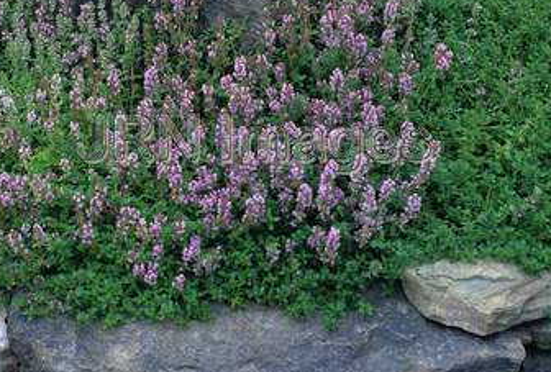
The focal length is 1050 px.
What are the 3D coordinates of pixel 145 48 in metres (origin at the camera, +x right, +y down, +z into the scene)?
(-0.57, -0.60, 4.55)

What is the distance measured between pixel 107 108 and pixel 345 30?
1.02 meters

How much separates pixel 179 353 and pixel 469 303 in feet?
3.18

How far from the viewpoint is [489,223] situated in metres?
3.71

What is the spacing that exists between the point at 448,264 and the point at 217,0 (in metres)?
1.60

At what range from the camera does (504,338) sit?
3613 millimetres

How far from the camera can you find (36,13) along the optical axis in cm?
460

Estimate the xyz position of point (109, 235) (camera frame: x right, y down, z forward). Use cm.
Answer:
(-58, 17, 366)

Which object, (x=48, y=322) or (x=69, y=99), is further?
(x=69, y=99)

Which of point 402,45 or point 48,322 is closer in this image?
point 48,322

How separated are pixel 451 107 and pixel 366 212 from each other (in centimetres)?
78

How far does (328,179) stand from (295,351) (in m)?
0.61

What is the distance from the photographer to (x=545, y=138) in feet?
13.3

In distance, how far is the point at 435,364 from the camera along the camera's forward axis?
3.45m

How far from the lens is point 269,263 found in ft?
11.9

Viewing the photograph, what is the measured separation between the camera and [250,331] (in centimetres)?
349

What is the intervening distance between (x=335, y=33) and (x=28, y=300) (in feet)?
5.48

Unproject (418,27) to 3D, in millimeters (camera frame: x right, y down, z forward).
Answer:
(635, -704, 4630)

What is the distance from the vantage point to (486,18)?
4.63m

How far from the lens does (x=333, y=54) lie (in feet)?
14.0
